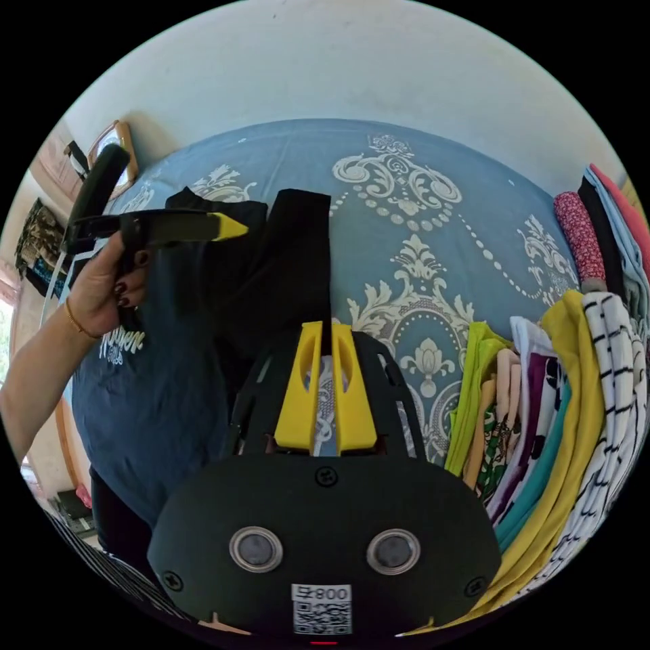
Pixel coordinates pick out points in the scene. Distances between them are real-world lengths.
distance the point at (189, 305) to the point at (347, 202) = 0.285 m
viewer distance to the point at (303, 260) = 0.236 m
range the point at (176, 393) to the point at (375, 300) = 0.288 m
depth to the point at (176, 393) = 0.199 m
